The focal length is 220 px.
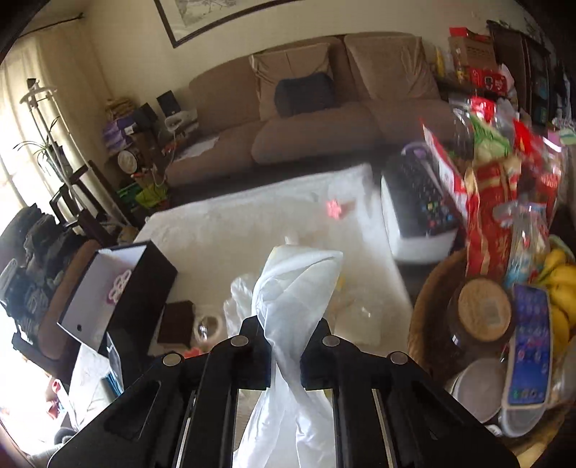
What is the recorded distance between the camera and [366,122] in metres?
0.986

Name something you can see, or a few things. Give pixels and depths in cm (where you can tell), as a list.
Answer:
- white appliance (414, 216): 28.9 cm
- white plastic bag (295, 288)
- open black box (119, 291)
- sofa (306, 119): 110.0 cm

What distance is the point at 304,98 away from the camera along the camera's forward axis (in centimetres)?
119.0

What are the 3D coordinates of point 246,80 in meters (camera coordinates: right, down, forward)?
(-0.272, -1.129, 1.275)

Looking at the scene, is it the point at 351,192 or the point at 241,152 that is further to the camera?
the point at 241,152

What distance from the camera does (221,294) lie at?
1.435ft

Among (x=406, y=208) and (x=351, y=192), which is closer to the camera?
(x=406, y=208)

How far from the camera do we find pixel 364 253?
0.403 metres

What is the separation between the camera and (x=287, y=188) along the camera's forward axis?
620 mm

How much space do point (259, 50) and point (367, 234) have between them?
5.680 feet

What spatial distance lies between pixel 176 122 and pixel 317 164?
1.111 meters

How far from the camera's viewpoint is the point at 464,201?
0.235m

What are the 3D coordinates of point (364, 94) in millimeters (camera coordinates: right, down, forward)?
(551, -985, 1212)

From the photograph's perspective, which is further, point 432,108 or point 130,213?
point 130,213

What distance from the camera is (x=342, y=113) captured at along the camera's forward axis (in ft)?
3.493

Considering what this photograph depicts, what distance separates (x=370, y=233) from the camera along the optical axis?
42.1 centimetres

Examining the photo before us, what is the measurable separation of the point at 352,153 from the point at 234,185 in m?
0.663

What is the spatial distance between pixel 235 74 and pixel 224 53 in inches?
13.02
